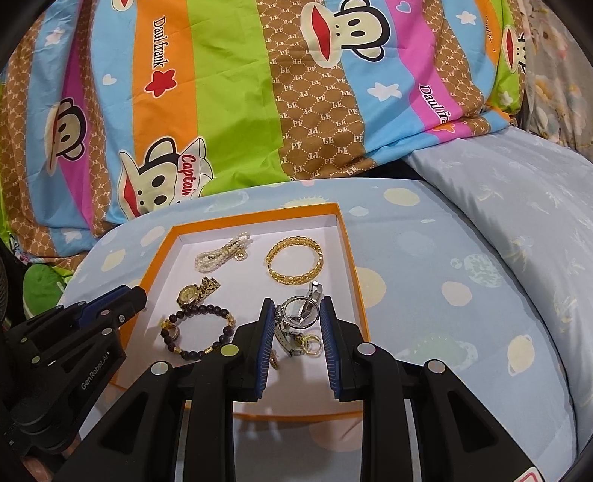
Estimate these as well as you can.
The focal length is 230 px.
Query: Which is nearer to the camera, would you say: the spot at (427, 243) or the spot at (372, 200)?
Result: The spot at (427, 243)
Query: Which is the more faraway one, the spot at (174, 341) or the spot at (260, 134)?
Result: The spot at (260, 134)
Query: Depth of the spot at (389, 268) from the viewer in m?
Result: Roughly 0.209 metres
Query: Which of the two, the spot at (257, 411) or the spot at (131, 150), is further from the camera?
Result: The spot at (131, 150)
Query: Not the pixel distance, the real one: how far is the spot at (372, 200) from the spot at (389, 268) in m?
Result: Roughly 0.122 metres
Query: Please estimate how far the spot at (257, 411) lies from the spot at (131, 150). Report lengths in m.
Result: Roughly 0.458 metres
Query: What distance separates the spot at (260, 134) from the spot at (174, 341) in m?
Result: Roughly 0.341 metres
